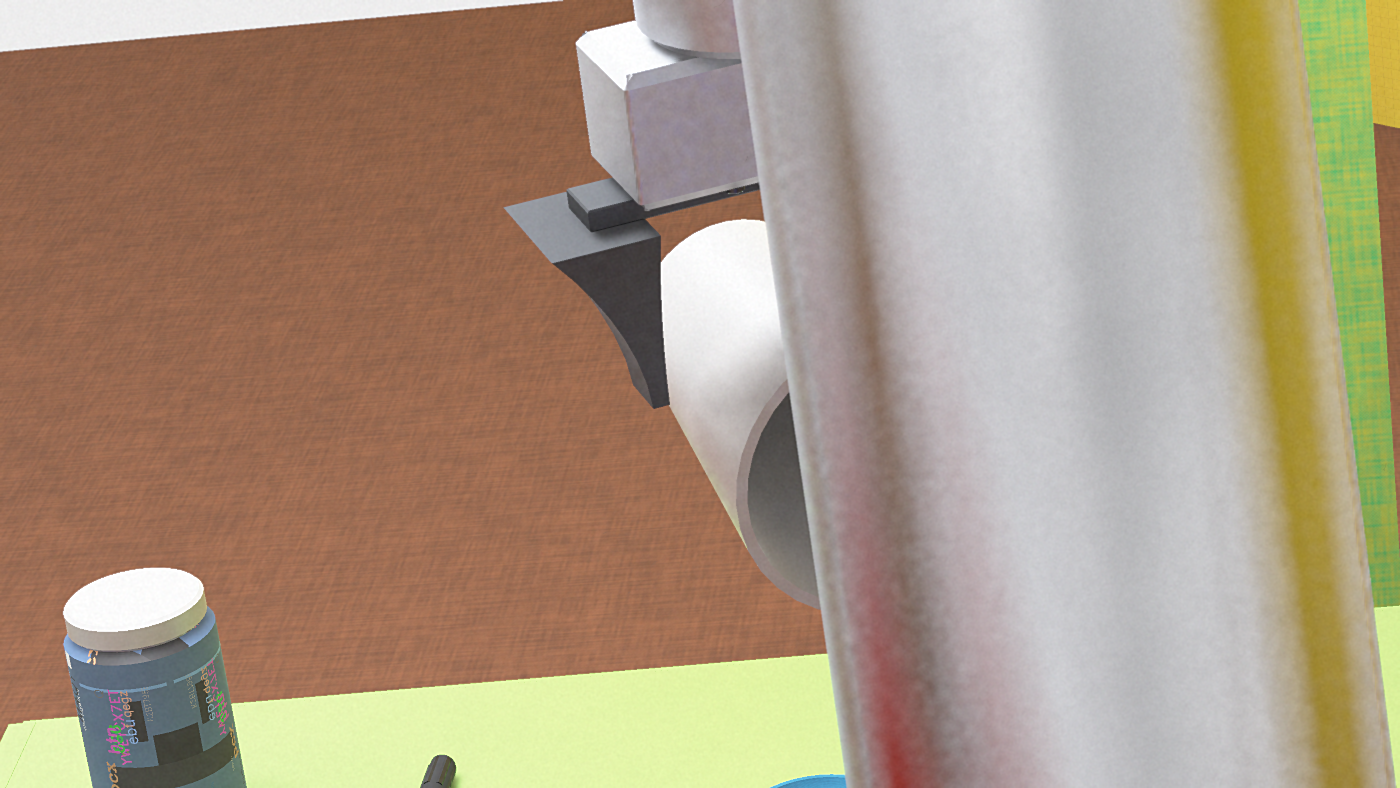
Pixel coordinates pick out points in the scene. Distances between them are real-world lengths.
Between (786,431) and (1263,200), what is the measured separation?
53.4cm

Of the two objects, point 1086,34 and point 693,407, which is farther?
point 693,407

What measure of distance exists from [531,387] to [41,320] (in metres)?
0.645

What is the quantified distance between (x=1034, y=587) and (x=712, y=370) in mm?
469

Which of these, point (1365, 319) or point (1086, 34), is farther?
point (1365, 319)

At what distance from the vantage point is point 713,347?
101.5 centimetres

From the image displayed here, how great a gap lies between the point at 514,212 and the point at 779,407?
0.381ft

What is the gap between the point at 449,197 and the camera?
443.6cm

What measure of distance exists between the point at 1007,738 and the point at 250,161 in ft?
13.603

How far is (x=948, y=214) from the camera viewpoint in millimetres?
538

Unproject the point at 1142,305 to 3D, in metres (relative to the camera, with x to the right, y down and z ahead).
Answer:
(0.060, -0.012, 0.537)

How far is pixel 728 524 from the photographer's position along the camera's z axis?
3.517 meters

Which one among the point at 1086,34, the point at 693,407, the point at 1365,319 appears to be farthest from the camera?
the point at 1365,319

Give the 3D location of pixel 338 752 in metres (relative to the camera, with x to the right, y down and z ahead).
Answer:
(-0.204, 0.202, 2.236)

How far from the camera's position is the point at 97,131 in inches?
190.00

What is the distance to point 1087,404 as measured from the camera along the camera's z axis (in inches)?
21.21

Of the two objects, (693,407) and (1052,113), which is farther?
(693,407)

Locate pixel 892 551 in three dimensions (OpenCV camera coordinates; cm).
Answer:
(2.7, 2.2, 55.5)

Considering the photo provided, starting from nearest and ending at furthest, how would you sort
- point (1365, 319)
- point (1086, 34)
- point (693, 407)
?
point (1086, 34), point (693, 407), point (1365, 319)

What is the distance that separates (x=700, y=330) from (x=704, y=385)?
0.069 feet

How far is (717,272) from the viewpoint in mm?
1043

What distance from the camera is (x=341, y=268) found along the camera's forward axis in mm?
4262

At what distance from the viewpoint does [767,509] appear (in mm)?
1036
